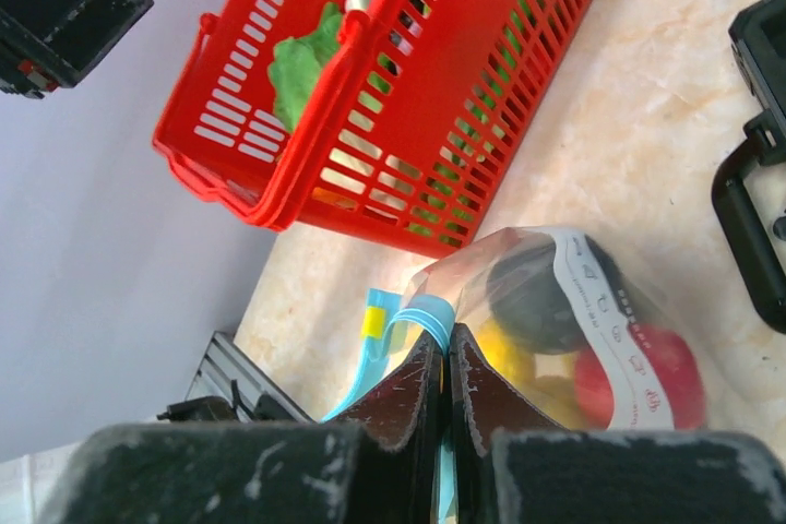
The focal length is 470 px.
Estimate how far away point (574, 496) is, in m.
0.031
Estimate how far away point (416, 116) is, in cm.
38.5
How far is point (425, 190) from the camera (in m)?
0.423
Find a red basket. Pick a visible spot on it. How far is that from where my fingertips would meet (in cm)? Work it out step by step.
Where the fingertips would meet: pixel (448, 330), depth ≈ 14.9 cm
Red basket: pixel (384, 171), depth ≈ 38.5 cm
Ahead = object depth - fingertip depth = 38.5 - 14.9 = 23.6 cm
Right of the fingertips ≈ -5.8 cm
Down from the fingertips ≈ -9.7 cm
Distance = √(ahead² + right² + down²) = √(23.6² + (-5.8)² + (-9.7)²) = 26.2 cm
